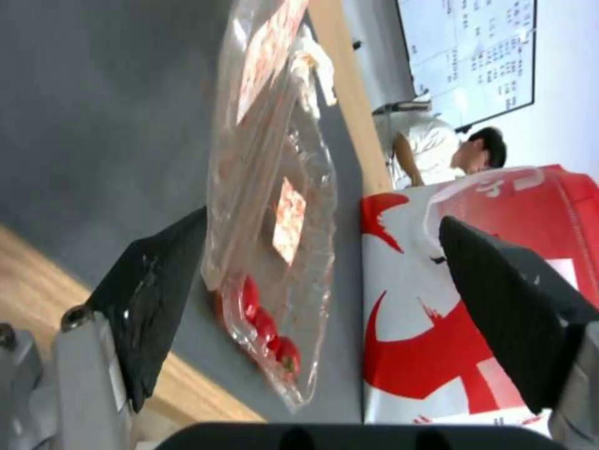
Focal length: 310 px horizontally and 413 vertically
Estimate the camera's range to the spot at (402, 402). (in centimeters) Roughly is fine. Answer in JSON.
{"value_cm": 35}
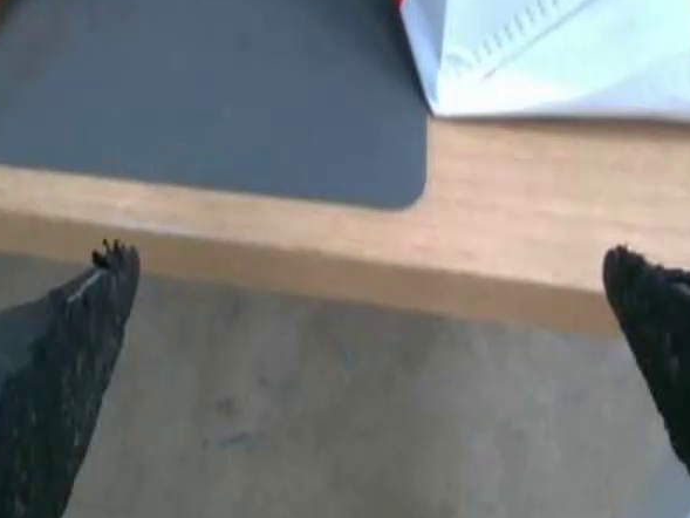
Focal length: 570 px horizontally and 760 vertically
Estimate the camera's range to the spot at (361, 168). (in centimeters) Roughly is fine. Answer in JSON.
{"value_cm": 25}
